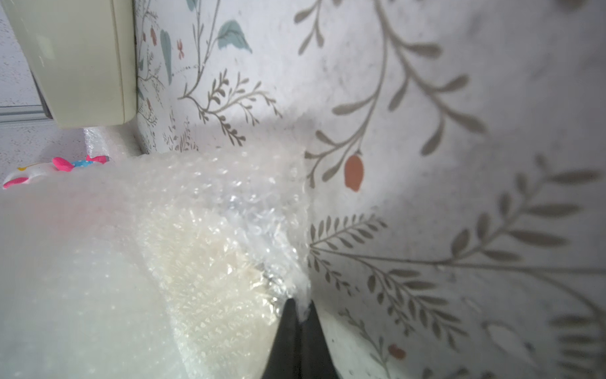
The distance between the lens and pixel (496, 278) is 2.0 inches.
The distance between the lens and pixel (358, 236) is 3.0 inches.
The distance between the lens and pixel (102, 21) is 6.5 inches.
